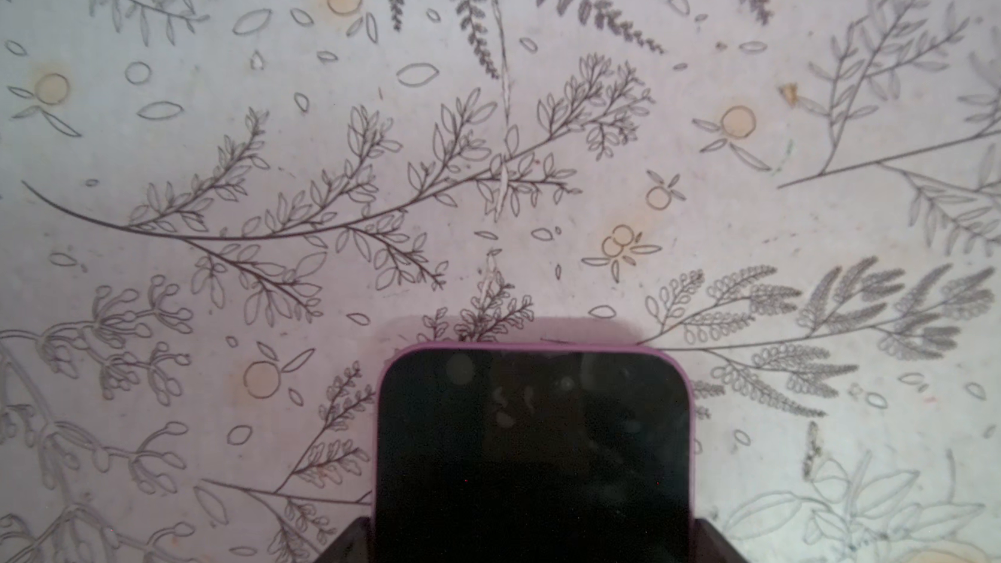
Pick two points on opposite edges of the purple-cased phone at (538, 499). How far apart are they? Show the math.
Real size: about 6.9 cm
Opposite edges: (375, 499), (690, 499)
Apparent size = 690 - 375 = 315 px
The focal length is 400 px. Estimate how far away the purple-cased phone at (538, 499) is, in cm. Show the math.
Distance from the camera = focal length * real size / apparent size = 400 * 6.9 / 315 = 8.8 cm
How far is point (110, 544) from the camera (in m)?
0.099
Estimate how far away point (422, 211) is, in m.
0.103
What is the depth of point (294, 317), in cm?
10.2
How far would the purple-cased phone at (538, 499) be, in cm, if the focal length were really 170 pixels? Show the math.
Distance from the camera = focal length * real size / apparent size = 170 * 6.9 / 315 = 3.7 cm
